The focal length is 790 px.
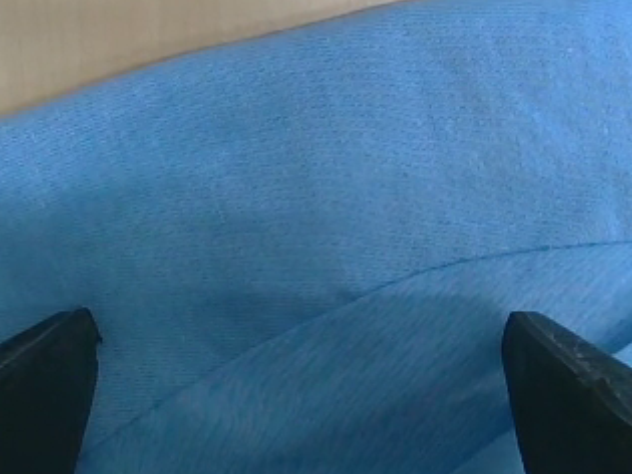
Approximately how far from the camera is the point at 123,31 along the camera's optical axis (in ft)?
0.454

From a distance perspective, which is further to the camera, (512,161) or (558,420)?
(512,161)

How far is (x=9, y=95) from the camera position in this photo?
137 millimetres

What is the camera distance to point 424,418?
0.501 feet

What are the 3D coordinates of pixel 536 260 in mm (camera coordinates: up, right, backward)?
(-4, 43, -152)

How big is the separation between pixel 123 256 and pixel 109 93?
2.8 centimetres

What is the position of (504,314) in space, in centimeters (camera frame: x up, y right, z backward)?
(-1.5, 3.7, -15.3)

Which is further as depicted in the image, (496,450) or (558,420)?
(496,450)

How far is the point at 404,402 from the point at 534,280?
35mm

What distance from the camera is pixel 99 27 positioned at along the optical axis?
0.450ft

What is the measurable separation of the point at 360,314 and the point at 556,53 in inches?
2.41

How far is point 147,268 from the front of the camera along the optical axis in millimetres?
137

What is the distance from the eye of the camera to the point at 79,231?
133 millimetres

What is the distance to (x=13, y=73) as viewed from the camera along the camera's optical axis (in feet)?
0.446

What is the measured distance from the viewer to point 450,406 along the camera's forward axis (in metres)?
0.153

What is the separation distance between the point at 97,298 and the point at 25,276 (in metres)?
0.013

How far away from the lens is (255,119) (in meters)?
0.136

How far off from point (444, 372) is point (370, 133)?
49 millimetres

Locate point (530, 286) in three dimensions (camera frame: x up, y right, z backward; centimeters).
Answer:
(-1.0, 4.2, -15.3)

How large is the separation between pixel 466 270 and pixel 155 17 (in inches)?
2.88
